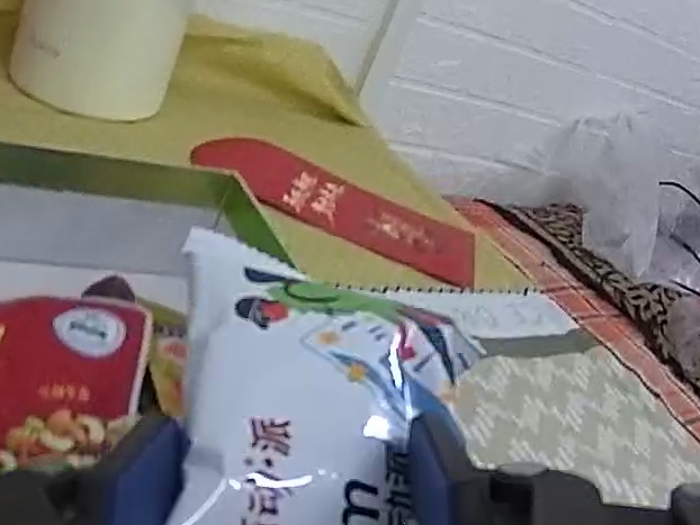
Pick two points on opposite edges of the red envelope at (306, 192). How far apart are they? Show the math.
Real size ≈ 23.0 cm
Endpoints: (196, 145), (474, 263)
Size in pixels = sqrt((474 - 196)^2 + (263 - 145)^2) = 302 px
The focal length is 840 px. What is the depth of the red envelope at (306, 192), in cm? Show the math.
Depth = focal length * real size / size in pixels = 840 * 23.0 / 302 = 64.0 cm
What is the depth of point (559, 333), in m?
0.582
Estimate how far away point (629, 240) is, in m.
0.965
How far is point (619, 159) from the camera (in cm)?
109.7
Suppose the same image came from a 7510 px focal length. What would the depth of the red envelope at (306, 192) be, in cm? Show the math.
Depth = focal length * real size / size in pixels = 7510 * 23.0 / 302 = 572.0 cm
